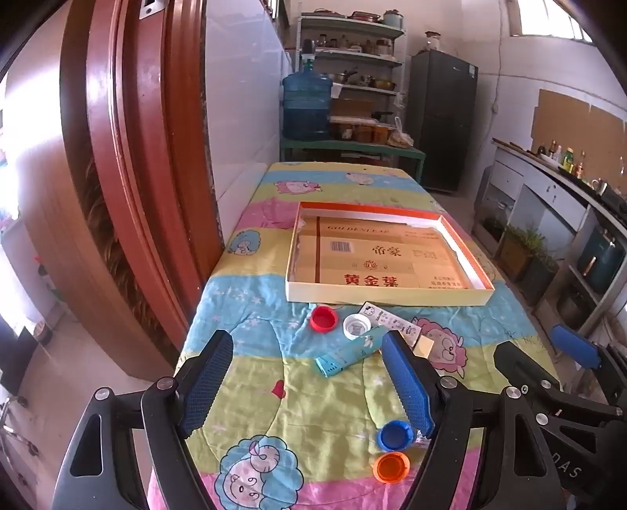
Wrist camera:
### Depth of point [317, 166] minus depth of the shallow cardboard box lid at pixel [386, 295]? A rough figure will do.
Approx. 49 cm.

### Assess if the blue cap at pixel [395, 434] is at a larger distance from the camera than the red cap at pixel [323, 319].
No.

### the camera and the white cap at pixel [357, 326] more than 35 cm apart?
No.

### From the camera's point of view, is the teal box at pixel [349, 356] or the white patterned box at pixel [392, 321] farther away?
The white patterned box.

### Quick check: how far is the teal box at pixel [349, 356] from the white cap at pixel [357, 326]? A rough figure will do.
Approx. 4 cm.

### Q: distance between the white patterned box at pixel [392, 321] and the blue cap at pixel [395, 434]? A rough figure will do.
Approx. 13 cm.

### Point [180, 175] and point [486, 282]: which one is nearer to the camera?
Point [180, 175].

### How far does point [421, 412] lie from the point of view of this shot? A rough figure will do.
Approx. 6 cm.

